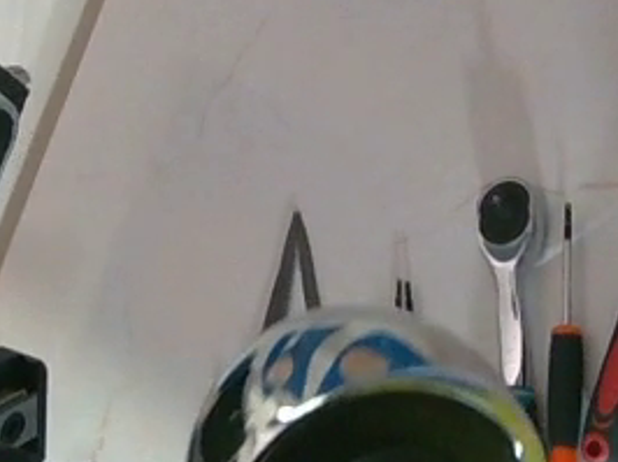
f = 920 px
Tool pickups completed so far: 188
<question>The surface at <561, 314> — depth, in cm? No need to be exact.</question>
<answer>36 cm</answer>
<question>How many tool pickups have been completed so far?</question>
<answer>188 tool pickups</answer>
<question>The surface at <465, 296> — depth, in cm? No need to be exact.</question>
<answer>40 cm</answer>
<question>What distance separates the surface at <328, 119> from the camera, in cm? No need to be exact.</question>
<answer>49 cm</answer>
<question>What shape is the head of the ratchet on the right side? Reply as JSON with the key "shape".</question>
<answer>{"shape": "round"}</answer>
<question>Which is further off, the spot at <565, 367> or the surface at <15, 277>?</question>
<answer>the surface at <15, 277></answer>
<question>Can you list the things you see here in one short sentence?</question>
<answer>I see a shiny round object with a blue and white pattern, a ratchet, a screwdriver with a black and orange handle, a pointed metal tool, a slim two-pronged tip, a red and black handle and some dark objects at the left edge.</answer>
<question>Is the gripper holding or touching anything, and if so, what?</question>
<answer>Can't tell; no gripper fingers clearly visible</answer>
